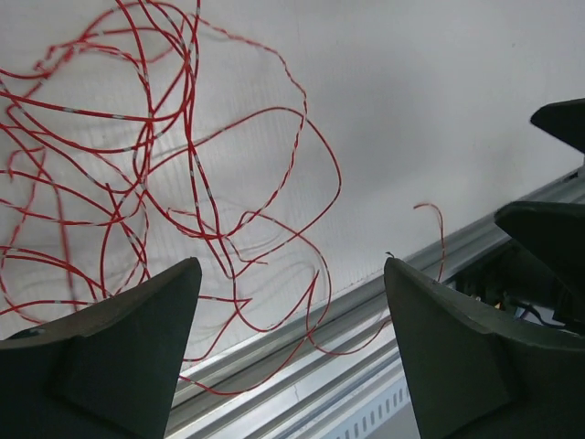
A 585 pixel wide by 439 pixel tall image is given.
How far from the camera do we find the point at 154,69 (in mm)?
199

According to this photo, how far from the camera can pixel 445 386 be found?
89 mm

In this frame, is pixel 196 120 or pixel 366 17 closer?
pixel 196 120

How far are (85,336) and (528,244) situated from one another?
165 mm

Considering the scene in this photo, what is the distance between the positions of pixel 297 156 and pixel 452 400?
0.195 meters

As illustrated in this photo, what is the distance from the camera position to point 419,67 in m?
0.297

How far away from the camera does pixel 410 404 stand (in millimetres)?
382

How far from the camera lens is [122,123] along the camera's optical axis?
0.643 ft

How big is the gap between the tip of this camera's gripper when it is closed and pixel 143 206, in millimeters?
101

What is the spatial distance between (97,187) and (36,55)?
2.65 inches

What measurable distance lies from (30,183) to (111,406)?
144 millimetres

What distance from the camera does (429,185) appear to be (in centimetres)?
33.0

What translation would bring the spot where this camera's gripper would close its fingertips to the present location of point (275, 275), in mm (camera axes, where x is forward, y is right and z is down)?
(114, -2, 18)

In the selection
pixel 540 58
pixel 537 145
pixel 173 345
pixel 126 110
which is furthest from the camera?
pixel 537 145

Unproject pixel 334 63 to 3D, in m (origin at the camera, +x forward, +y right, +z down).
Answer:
(0.255, 0.039, -0.118)

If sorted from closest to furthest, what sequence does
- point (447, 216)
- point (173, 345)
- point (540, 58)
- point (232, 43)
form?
point (173, 345)
point (232, 43)
point (447, 216)
point (540, 58)

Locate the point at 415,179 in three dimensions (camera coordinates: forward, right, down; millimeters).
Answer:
(319, 122, -44)

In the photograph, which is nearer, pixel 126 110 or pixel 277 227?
pixel 126 110

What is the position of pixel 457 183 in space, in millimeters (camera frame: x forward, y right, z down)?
(351, 177, -45)

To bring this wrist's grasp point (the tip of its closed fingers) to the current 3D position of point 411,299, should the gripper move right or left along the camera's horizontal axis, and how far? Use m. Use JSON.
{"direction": "right", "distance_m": 0.045}

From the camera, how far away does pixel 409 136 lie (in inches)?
12.00

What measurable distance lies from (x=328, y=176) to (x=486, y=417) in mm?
215

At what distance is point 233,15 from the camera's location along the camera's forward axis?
21.6 cm

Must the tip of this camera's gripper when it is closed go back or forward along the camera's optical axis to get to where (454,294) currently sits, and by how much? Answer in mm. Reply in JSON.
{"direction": "back", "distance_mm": 49}

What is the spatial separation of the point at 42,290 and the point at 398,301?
17.8cm

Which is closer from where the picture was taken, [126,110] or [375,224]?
[126,110]

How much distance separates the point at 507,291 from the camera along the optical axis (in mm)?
427
